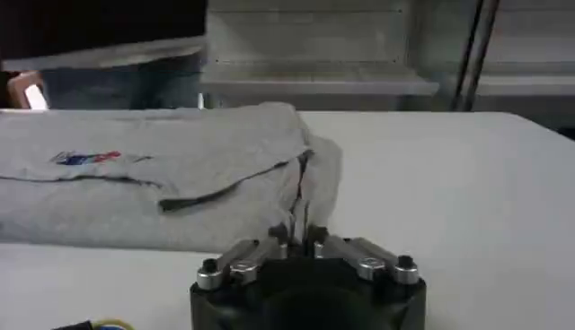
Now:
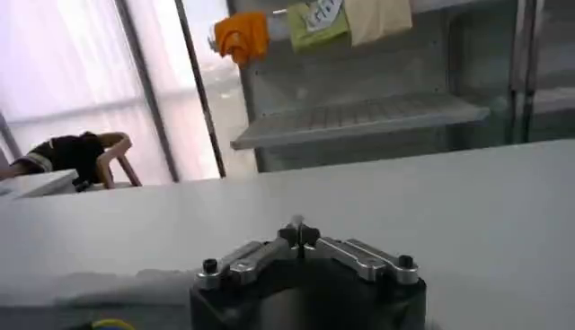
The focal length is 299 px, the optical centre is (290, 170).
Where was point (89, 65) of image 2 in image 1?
out of view
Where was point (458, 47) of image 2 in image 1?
[421, 20]
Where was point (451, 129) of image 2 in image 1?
[402, 103]
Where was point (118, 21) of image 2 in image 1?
out of view
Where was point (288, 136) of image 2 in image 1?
[241, 86]
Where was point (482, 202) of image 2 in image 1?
[423, 156]
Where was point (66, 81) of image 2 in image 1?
out of view
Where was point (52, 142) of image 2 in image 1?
out of view
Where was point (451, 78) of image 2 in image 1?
[410, 51]
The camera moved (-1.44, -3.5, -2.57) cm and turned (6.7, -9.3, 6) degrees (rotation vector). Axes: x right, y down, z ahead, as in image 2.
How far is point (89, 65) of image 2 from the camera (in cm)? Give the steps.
Same point in image 1: out of view, so can't triangulate
Depth by eye ≈ 181.3 cm
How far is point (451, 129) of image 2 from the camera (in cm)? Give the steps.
Same point in image 1: (402, 103)
Lens distortion: small
With the camera's turn undone = (402, 103) rotated by (-6.7, 9.3, -6) degrees = (452, 121)
Disparity in y = 121 - 129 = -8 px, too small to triangulate
Depth by eye ≈ 130.4 cm
